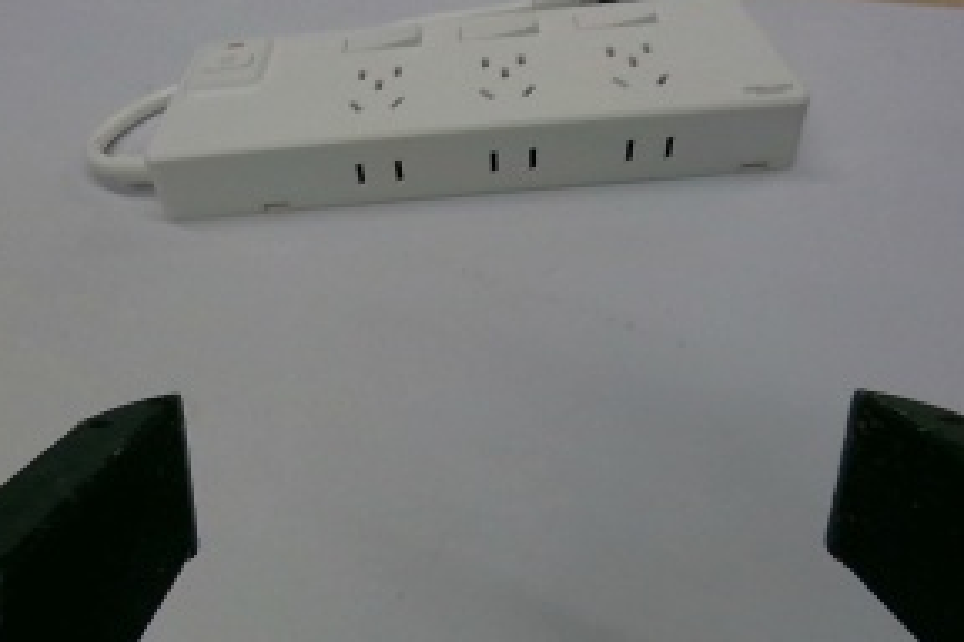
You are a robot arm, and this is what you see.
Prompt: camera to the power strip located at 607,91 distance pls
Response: Somewhere near 23.4 centimetres.

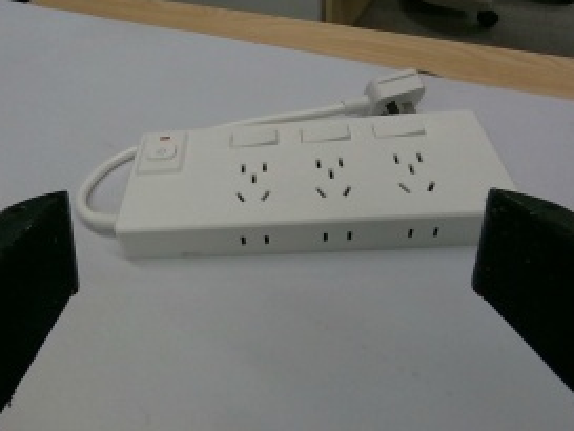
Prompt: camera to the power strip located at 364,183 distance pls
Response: Somewhere near 24.8 centimetres.

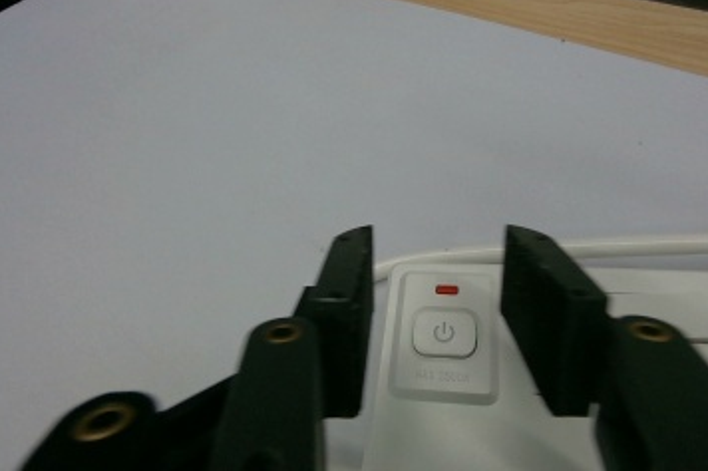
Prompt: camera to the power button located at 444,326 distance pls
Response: Somewhere near 12.2 centimetres.

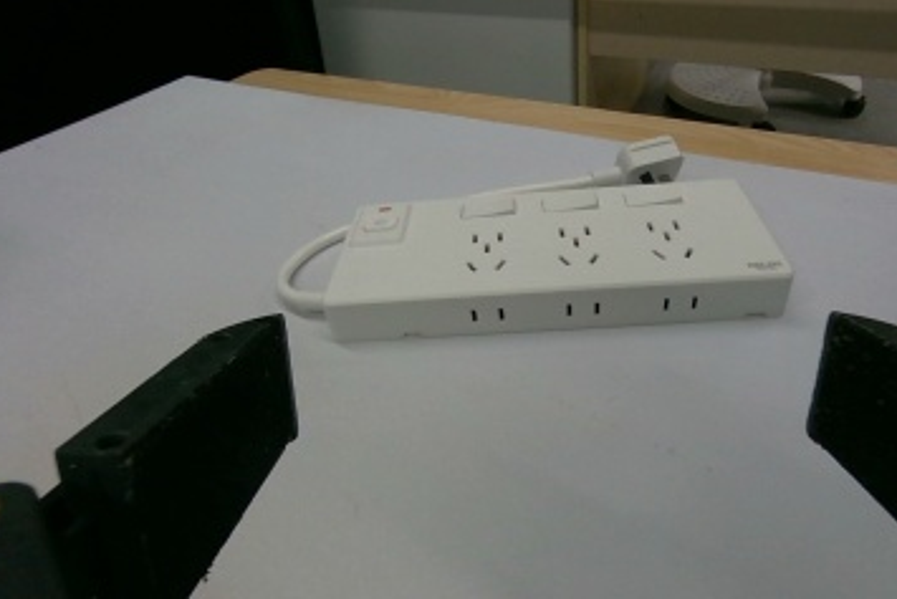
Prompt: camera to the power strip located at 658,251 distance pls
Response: Somewhere near 25.7 centimetres.

